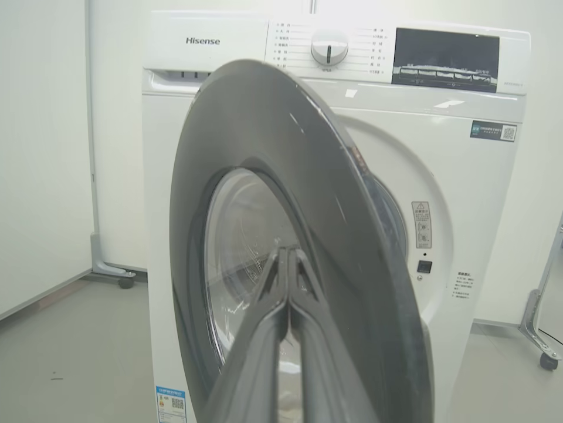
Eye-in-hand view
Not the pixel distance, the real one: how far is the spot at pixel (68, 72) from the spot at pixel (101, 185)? 407 mm or so.
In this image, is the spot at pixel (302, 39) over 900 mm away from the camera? Nope.
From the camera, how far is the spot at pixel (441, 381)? 480 mm.
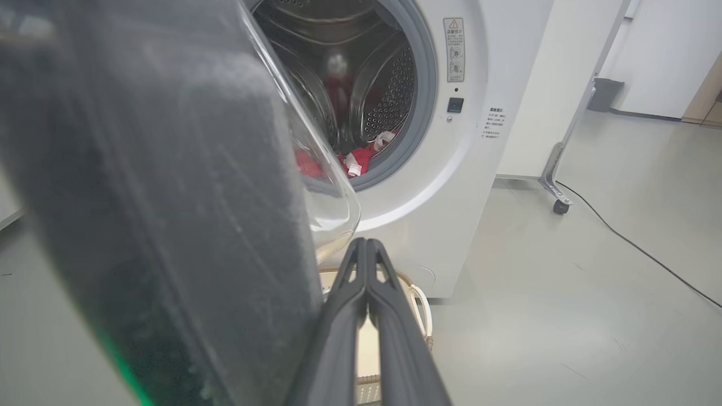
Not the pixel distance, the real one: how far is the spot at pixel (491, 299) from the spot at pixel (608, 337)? 269 mm or so.
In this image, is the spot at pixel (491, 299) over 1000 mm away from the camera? Nope.
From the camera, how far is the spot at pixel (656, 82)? 2315 mm.
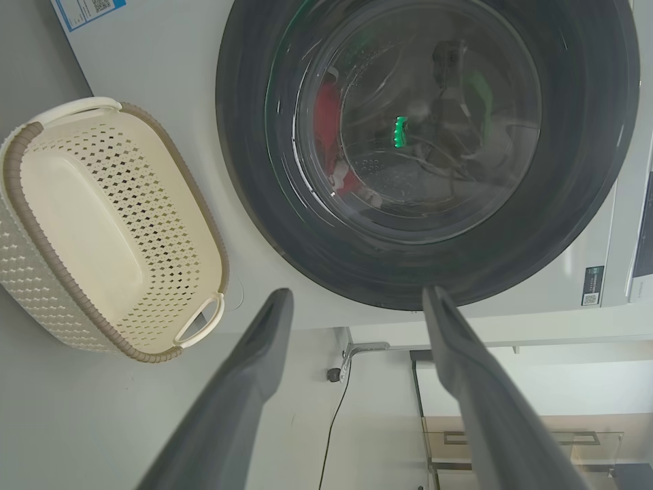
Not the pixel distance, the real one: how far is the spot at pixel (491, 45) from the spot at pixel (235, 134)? 308 mm or so.
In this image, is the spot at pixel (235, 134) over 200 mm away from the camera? Yep.
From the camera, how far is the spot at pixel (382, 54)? 423 mm.
